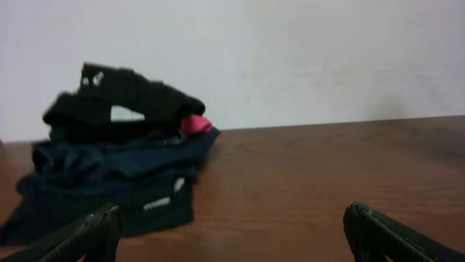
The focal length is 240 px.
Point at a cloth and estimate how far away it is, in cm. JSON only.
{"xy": [196, 124], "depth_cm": 42.5}
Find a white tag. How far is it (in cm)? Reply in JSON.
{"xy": [121, 113], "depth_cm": 35.2}
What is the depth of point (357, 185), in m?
0.41
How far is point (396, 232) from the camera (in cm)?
6.8
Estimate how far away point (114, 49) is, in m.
0.53
